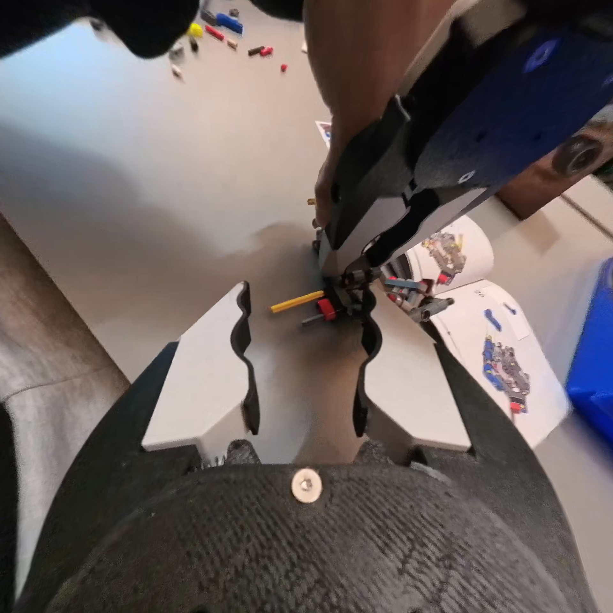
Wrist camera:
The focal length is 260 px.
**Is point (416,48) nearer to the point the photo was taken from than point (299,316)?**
Yes

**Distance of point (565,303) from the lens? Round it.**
Roughly 28 cm

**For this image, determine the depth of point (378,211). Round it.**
Roughly 11 cm

